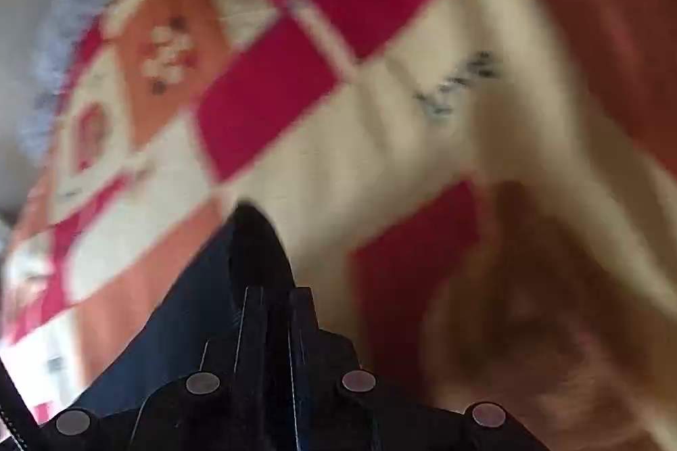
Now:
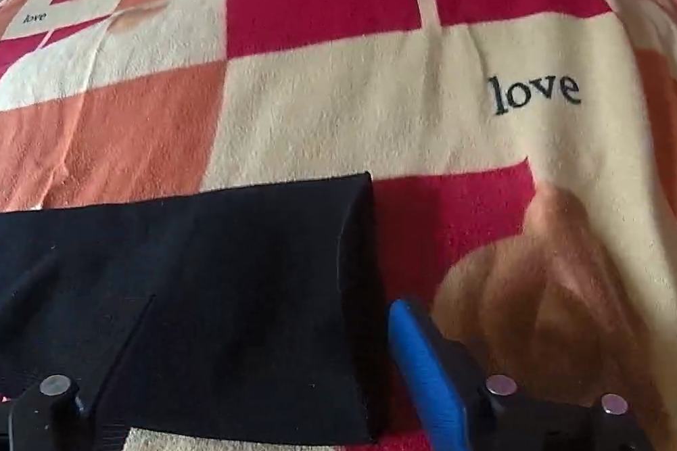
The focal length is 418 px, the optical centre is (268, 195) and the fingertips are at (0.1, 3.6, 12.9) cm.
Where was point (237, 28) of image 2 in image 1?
[215, 155]
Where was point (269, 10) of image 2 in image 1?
[231, 126]
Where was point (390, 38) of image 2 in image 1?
[326, 106]
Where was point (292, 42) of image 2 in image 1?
[257, 152]
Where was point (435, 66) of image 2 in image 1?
[370, 112]
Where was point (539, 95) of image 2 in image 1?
[462, 87]
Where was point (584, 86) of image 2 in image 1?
[497, 53]
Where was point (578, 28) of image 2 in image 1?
out of view
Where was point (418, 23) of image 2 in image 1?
[340, 78]
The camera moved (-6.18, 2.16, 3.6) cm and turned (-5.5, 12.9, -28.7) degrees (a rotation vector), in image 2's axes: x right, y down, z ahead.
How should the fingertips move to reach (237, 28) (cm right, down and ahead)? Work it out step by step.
In image 1: (215, 155)
Lens distortion: small
Corrected for the turn = (215, 155) rotated by (5.5, -12.9, 28.7) degrees = (156, 66)
Parallax in x = 156 − 237 = -81 px
Pixels from centre = 156 − 268 = -112 px
Depth = (focal length × move right − pixels from centre × move ahead) ÷ parallax = (418 × (-6.18) − (-112) × 3.6) ÷ (-81) = (-2583.24 − (-403.2)) ÷ (-81) = -2180.04 ÷ (-81) = 26.9 cm
Right of the camera ≈ -2.2 cm
Down from the camera ≈ -11.4 cm
From the fingertips = (right, down, depth) − fingertips = (-2.2, -11.4, 26.9) − (0.1, 3.6, 12.9) = (-2.3, -15.0, 14.0) cm
Between the fingers? no
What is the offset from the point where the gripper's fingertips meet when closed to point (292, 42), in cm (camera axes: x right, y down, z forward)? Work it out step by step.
In image 1: (257, 152)
Lens distortion: small
Corrected for the turn = (257, 152) rotated by (5.5, -12.9, 28.7) degrees = (197, 87)
Parallax in x = 197 − 292 = -95 px
Pixels from centre = 197 − 268 = -71 px
Depth = (focal length × move right − pixels from centre × move ahead) ÷ parallax = (418 × (-6.18) − (-71) × 3.6) ÷ (-95) = (-2583.24 − (-255.6)) ÷ (-95) = -2327.64 ÷ (-95) = 24.5 cm
Right of the camera ≈ 1.5 cm
Down from the camera ≈ -9.4 cm
From the fingertips = (right, down, depth) − fingertips = (1.5, -9.4, 24.5) − (0.1, 3.6, 12.9) = (1.4, -13.0, 11.6) cm
Between the fingers? no
